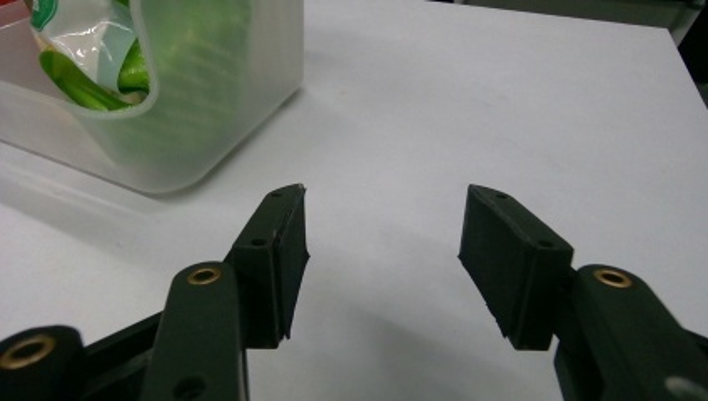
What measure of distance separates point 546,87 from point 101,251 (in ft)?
0.88

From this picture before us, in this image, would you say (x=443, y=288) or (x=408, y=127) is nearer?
(x=443, y=288)

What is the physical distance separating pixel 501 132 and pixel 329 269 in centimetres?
13.1

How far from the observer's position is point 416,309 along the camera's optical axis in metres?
0.13

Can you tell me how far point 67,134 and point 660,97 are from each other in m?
0.33

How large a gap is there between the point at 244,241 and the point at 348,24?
0.30 metres

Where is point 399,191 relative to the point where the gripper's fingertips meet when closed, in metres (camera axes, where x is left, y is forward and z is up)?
(-0.013, 0.061, 0.011)

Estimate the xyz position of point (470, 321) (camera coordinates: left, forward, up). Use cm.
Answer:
(-4.1, 12.8, -4.3)

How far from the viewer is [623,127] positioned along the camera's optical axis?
0.688 feet

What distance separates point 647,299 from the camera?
6.2 centimetres

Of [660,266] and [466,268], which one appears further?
[660,266]

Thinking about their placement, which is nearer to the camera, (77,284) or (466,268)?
(466,268)

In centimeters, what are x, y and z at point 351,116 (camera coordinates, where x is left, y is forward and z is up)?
(0.1, 22.0, 5.1)

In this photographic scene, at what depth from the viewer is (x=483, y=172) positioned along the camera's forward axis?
0.600 feet

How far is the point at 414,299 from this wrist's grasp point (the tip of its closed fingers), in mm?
40

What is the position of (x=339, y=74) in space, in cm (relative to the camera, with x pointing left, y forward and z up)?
(1.0, 25.7, 8.9)

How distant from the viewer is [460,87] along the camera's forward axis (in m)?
0.24

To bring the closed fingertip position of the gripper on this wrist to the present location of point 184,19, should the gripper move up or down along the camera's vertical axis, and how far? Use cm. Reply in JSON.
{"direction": "up", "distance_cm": 7.1}

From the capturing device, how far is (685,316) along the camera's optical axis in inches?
5.07

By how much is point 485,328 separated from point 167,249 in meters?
0.13

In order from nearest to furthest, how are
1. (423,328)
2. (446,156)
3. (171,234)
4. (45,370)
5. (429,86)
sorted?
(45,370), (423,328), (171,234), (446,156), (429,86)

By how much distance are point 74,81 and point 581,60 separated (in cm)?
31.1

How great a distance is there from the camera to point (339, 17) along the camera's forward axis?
1.100ft

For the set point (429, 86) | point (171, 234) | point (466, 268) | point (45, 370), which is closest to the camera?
point (45, 370)

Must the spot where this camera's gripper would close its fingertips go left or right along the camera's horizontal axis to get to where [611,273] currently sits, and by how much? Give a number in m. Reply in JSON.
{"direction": "right", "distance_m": 0.041}

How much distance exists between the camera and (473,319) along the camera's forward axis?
0.422 feet

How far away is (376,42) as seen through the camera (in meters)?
0.29
